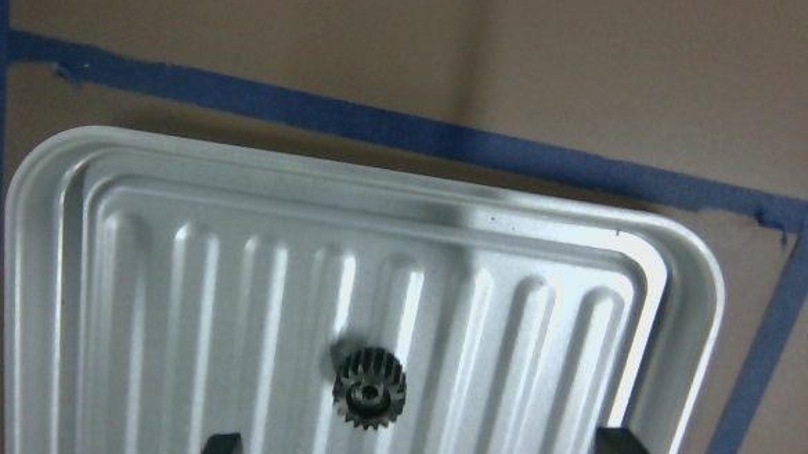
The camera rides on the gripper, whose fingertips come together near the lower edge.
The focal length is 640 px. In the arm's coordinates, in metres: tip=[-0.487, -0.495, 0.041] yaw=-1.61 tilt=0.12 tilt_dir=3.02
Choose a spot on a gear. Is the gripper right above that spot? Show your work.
Gear: at (370, 384)
Spot straight below the gripper: (408, 386)
Gap right in the picture ≈ -0.011 m
Gap up in the picture ≈ 0.002 m
Picture right, in the arm's axes = (cos(yaw), sin(yaw)) = (cos(-1.61), sin(-1.61)) = (-0.039, -0.999)
Picture up, in the arm's axes = (-sin(yaw), cos(yaw)) = (0.999, -0.039)
Move = gap right × picture right + gap up × picture up = -0.011 × (-0.039, -0.999) + 0.002 × (0.999, -0.039) = (0.002, 0.011) m
Goal = tip + move = (-0.487, -0.495) + (0.002, 0.011) = (-0.485, -0.484) m
Distance to move = √(0.002² + 0.011²) = 0.011 m
Lined up (within 0.02 m)? 0.011 < 0.02, so yes
